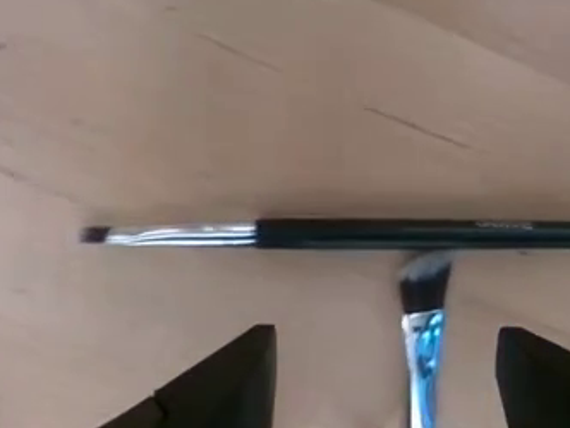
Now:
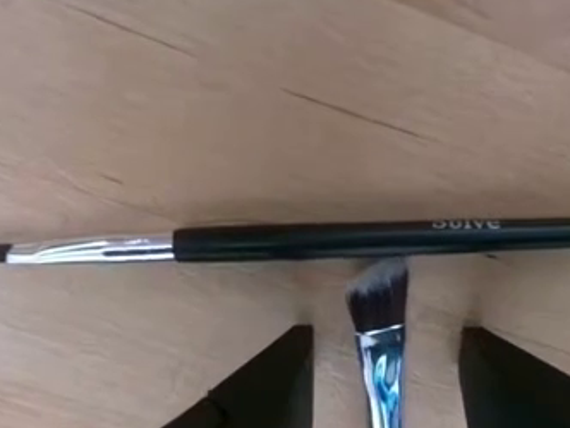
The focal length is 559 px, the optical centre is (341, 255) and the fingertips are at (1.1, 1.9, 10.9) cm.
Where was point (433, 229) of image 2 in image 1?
[476, 227]
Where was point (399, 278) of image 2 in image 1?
[443, 269]
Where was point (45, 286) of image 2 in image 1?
[135, 265]
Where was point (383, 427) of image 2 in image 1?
[420, 399]
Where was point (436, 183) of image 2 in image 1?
[481, 187]
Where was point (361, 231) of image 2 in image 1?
[416, 227]
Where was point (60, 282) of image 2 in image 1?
[149, 262]
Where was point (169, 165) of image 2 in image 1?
[253, 163]
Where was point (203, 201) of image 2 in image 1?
[276, 195]
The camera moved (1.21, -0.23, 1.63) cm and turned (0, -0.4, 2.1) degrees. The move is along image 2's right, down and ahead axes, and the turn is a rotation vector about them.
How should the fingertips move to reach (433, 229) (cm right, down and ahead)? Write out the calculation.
Match in image 1: (476, 227)
Lens distortion: small
With the camera's turn undone = (476, 227) rotated by (0, 0.4, -2.1) degrees = (479, 222)
Parallax in x = 479 − 433 = 46 px
Pixels from centre = 479 − 341 = 138 px
Depth = (focal length × move right − pixels from centre × move ahead) ÷ parallax = (559 × 1.21 − 138 × 1.63) ÷ 46 = (676.39 − 224.94) ÷ 46 = 451.45 ÷ 46 = 9.8 cm
Right of the camera = (x − centre x) × depth ÷ focal length = (433 − 341) × 9.8 ÷ 559 = 1.6 cm
Down from the camera = (y − centre y) × depth ÷ focal length = (229 − 255) × 9.8 ÷ 559 = -0.5 cm
Offset = (right, down, depth) − fingertips = (1.6, -0.5, 9.8) − (1.1, 1.9, 10.9) = (0.5, -2.4, -1.1) cm
Would closing now pinch that exact spot? no
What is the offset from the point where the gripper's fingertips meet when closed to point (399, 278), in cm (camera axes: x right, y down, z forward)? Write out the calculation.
Match in image 1: (443, 269)
Lens distortion: small
With the camera's turn undone = (443, 269) rotated by (0, 0.4, -2.1) degrees = (447, 265)
Parallax in x = 447 − 399 = 48 px
Pixels from centre = 447 − 341 = 106 px
Depth = (focal length × move right − pixels from centre × move ahead) ÷ parallax = (559 × 1.21 − 106 × 1.63) ÷ 48 = (676.39 − 172.78) ÷ 48 = 503.61 ÷ 48 = 10.5 cm
Right of the camera = (x − centre x) × depth ÷ focal length = (399 − 341) × 10.5 ÷ 559 = 1.1 cm
Down from the camera = (y − centre y) × depth ÷ focal length = (278 − 255) × 10.5 ÷ 559 = 0.4 cm
Offset = (right, down, depth) − fingertips = (1.1, 0.4, 10.5) − (1.1, 1.9, 10.9) = (0.0, -1.5, -0.4) cm
Would closing now pinch that exact spot? maybe
